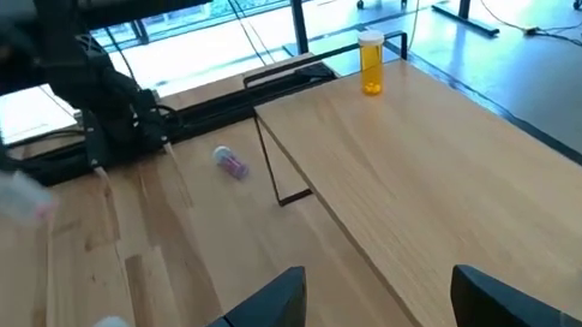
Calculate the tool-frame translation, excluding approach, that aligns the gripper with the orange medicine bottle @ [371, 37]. It's 0.4 in right and 3.3 in up.
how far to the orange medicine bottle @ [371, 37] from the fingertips I estimate 13.4 in.
